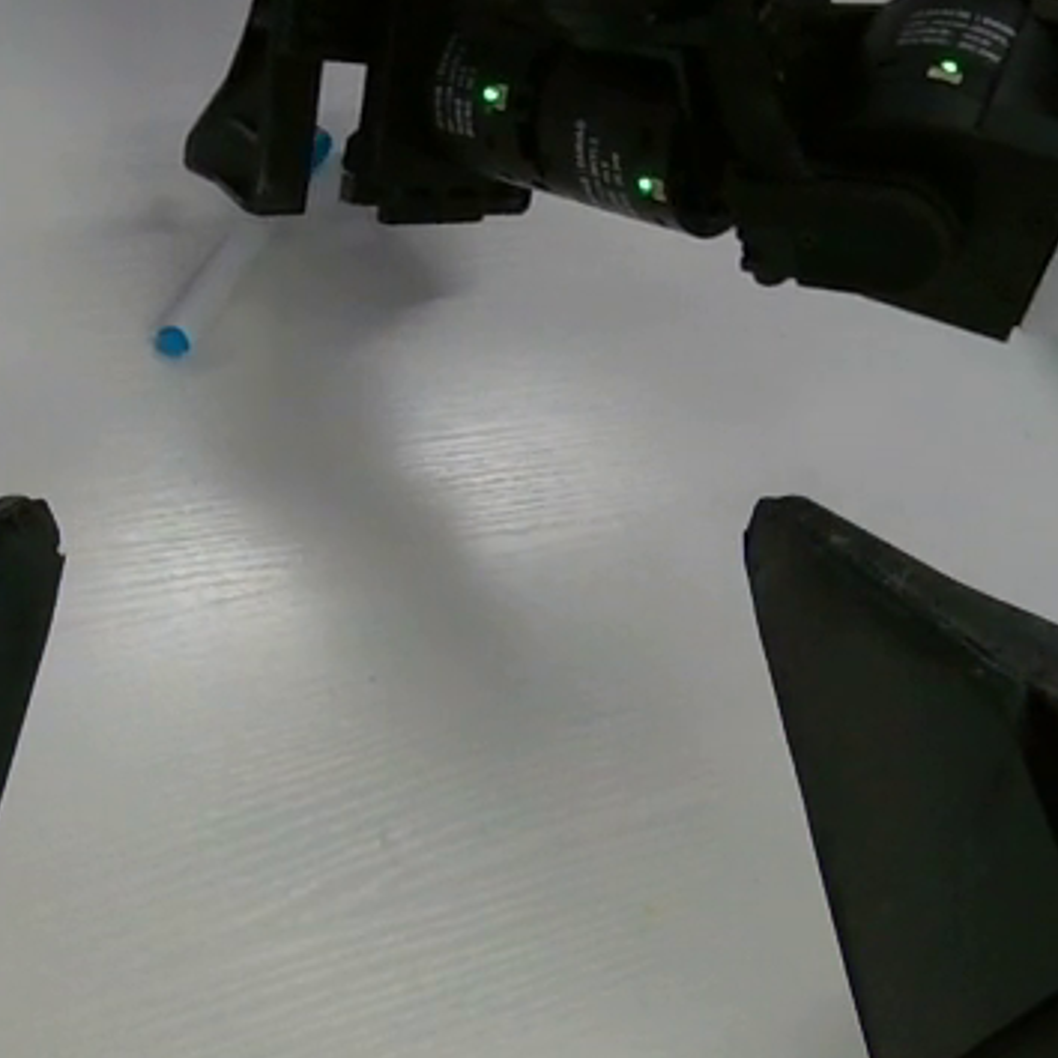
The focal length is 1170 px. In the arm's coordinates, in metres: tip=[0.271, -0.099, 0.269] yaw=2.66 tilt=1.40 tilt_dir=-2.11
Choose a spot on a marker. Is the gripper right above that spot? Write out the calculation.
Marker: at (213, 282)
Going straight down, the gripper lands at: (164, 815)
Error right in the picture ≈ -0.002 m
Error up in the picture ≈ 0.186 m
Picture right, in the arm's axes = (cos(yaw), sin(yaw)) = (cos(2.66), sin(2.66)) = (-0.886, 0.463)
Picture up, in the arm's axes = (-sin(yaw), cos(yaw)) = (-0.463, -0.886)
Move = error right · picture right + error up · picture up = -0.002 · (-0.886, 0.463) + 0.186 · (-0.463, -0.886) = (-0.084, -0.166) m
New position = tip + move = (0.271, -0.099) + (-0.084, -0.166) = (0.187, -0.265) m
Length of the move = √((-0.084)² + (-0.166)²) = 0.186 m
Lined up (within 0.02 m)? 0.186 ≥ 0.02, so no
